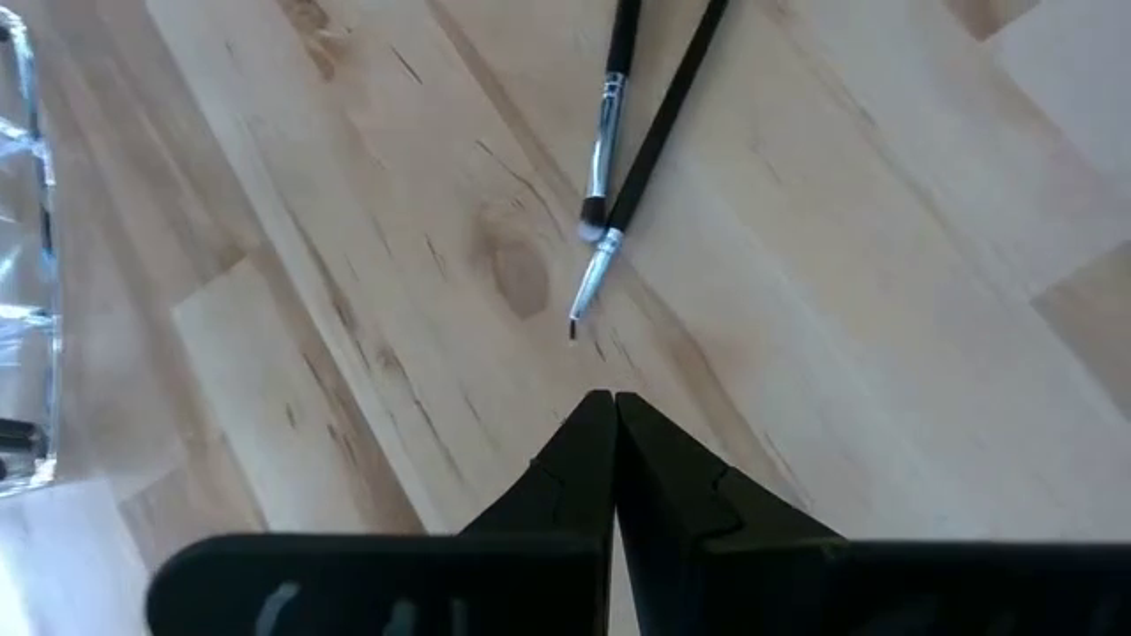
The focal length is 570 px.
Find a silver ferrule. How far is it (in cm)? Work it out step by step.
Position in the image: (614, 78)
Edges: (596, 196), (616, 72)
Span in pixels = sqrt((616 - 596)**2 + (196 - 72)**2) = 126 px
Physical span ~ 4.1 cm
Distance from the camera = focal length * physical span / span in pixels = 570 * 4.1 / 126 = 18.5 cm
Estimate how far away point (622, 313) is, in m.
0.173
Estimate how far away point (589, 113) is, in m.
0.185
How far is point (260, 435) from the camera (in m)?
0.183
